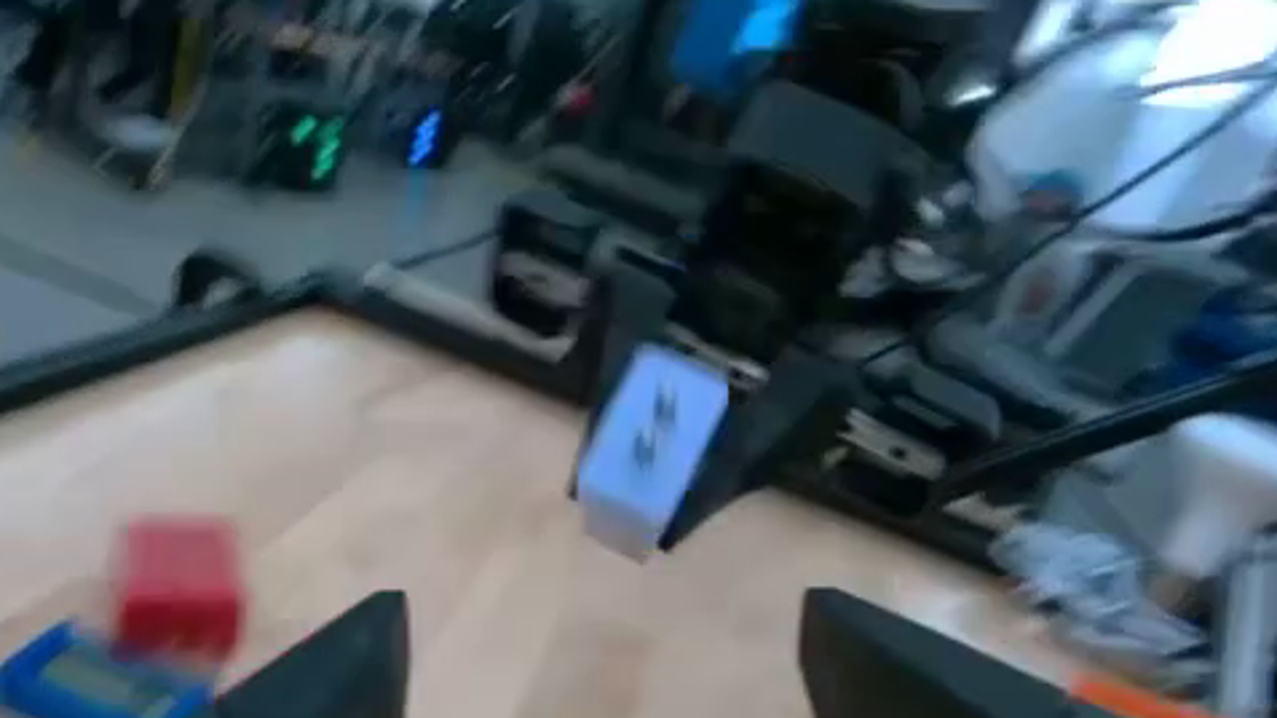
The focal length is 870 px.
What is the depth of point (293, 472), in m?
0.483
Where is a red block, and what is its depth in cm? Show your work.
Position in the image: (178, 582)
Edges: (118, 582), (241, 590)
Apparent span = sqrt((241 - 118)**2 + (590 - 582)**2) = 123 px
True span ~ 4.4 cm
Distance from the camera = focal length * true span / apparent span = 870 * 4.4 / 123 = 31.1 cm
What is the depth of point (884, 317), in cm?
113.1
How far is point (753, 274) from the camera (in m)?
0.299
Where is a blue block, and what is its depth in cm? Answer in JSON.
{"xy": [654, 462], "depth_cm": 20.6}
